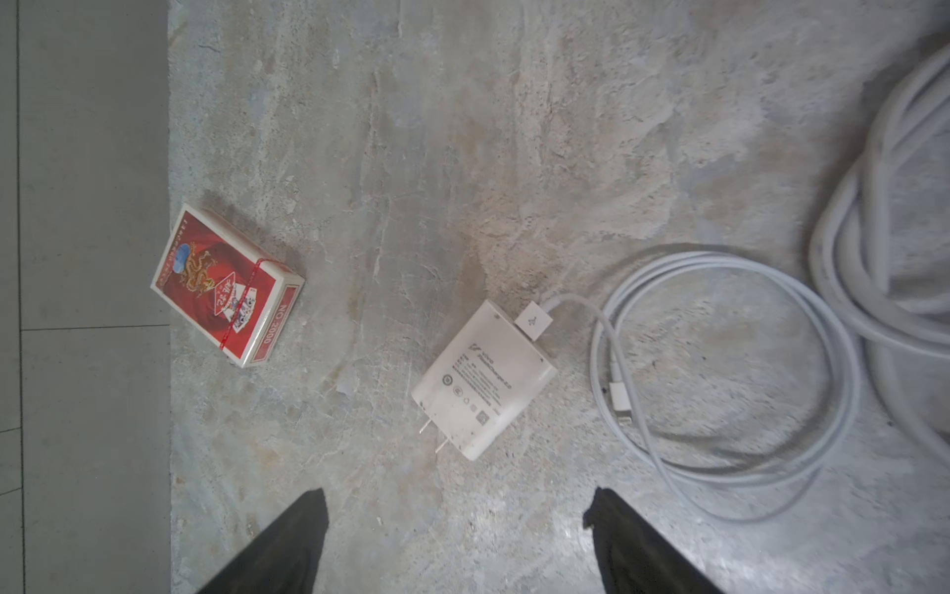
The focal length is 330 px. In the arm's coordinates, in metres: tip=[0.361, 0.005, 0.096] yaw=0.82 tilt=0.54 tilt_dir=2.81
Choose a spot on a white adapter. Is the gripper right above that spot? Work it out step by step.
White adapter: at (485, 379)
Where the gripper would land: (492, 430)
Error right in the picture ≈ -0.004 m
Error up in the picture ≈ 0.021 m
Picture right, in the arm's axes = (cos(yaw), sin(yaw)) = (cos(0.82), sin(0.82)) = (0.682, 0.731)
Picture up, in the arm's axes = (-sin(yaw), cos(yaw)) = (-0.731, 0.682)
Move = error right × picture right + error up × picture up = -0.004 × (0.682, 0.731) + 0.021 × (-0.731, 0.682) = (-0.018, 0.011) m
Goal = tip + move = (0.361, 0.005) + (-0.018, 0.011) = (0.343, 0.016) m
Distance to move = √((-0.018)² + 0.011²) = 0.021 m
Lined up (within 0.02 m)? 0.021 ≥ 0.02, so no
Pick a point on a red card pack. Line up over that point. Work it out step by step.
Red card pack: at (227, 285)
Where the gripper would land: (492, 430)
Error right in the picture ≈ -0.159 m
Error up in the picture ≈ 0.068 m
Picture right, in the arm's axes = (cos(yaw), sin(yaw)) = (cos(0.82), sin(0.82)) = (0.682, 0.731)
Picture up, in the arm's axes = (-sin(yaw), cos(yaw)) = (-0.731, 0.682)
Move = error right × picture right + error up × picture up = -0.159 × (0.682, 0.731) + 0.068 × (-0.731, 0.682) = (-0.158, -0.070) m
Goal = tip + move = (0.361, 0.005) + (-0.158, -0.070) = (0.203, -0.065) m
Distance to move = √((-0.158)² + (-0.070)²) = 0.173 m
Lined up before moving (within 0.02 m)? 0.173 ≥ 0.02, so no
